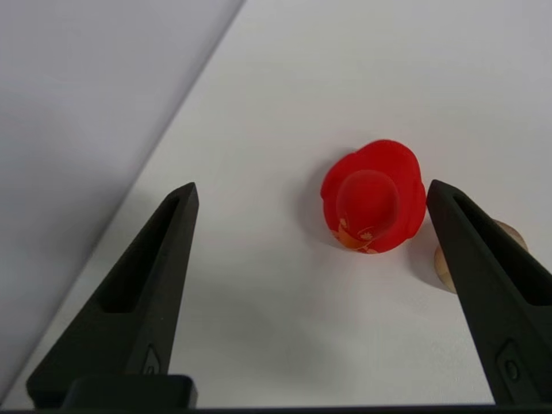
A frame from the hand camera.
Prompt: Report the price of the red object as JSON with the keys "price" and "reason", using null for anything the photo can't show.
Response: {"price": null, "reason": "The photo doesn't show what it cost."}

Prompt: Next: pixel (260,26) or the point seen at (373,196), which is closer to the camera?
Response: point seen at (373,196)

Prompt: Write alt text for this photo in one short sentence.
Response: Two dark gripper fingers reach over a pale surface with a red object and a tan object on it.

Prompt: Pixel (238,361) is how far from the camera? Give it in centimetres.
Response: 18.4

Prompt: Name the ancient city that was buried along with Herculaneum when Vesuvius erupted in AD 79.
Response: Pompeii

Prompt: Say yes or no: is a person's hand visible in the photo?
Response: No, no hand is visible.

